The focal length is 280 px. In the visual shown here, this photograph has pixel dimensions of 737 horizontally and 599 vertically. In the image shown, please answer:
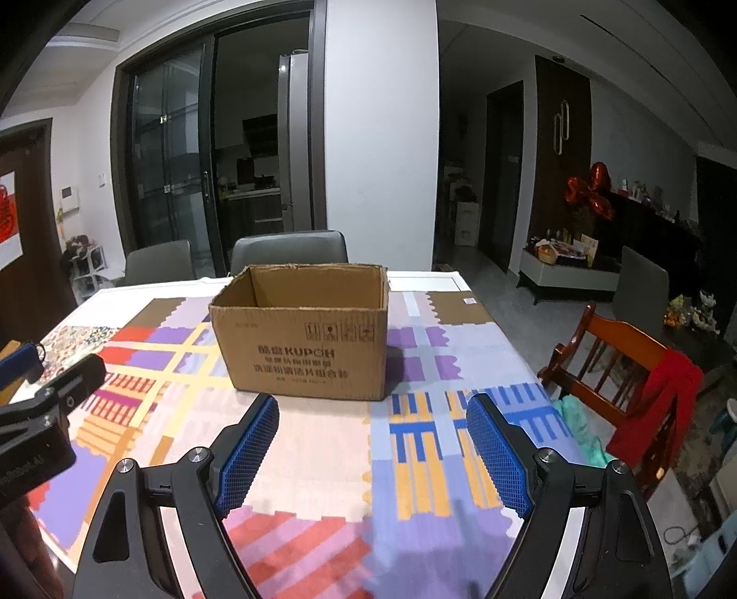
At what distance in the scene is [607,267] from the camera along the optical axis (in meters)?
2.01

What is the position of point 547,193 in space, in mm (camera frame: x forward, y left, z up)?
(2019, -1569, 1109)

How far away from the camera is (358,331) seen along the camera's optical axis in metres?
0.33

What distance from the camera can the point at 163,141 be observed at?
1203mm

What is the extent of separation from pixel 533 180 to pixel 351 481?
2655 mm

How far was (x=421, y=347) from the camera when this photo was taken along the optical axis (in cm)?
50.9

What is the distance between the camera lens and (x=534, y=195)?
80.70 inches

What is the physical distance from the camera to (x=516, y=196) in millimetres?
2424

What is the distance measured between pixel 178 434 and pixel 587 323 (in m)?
0.81

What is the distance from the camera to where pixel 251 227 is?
332.7cm

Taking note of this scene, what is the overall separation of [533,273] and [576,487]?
251.9 cm

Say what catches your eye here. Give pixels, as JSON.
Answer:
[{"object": "wooden chair", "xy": [617, 369]}]

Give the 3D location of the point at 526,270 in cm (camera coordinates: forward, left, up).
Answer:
(229.2, -139.4, 42.5)

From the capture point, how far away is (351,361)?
0.35 metres

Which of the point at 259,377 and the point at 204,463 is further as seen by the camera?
the point at 259,377

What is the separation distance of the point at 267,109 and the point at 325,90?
2.36 metres

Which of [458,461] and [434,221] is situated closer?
[458,461]
